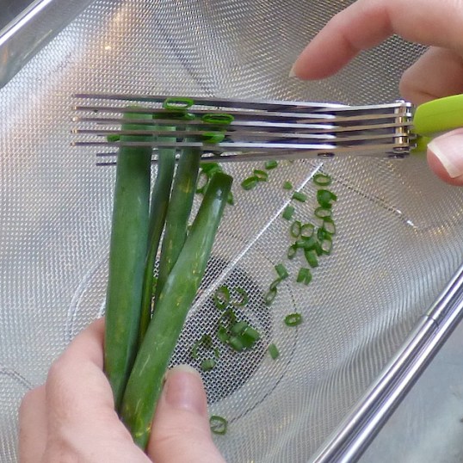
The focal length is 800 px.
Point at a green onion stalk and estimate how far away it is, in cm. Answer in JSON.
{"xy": [126, 256], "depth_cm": 26.9}
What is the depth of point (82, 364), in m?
0.26
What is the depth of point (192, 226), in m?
0.29
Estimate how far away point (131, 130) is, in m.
0.27
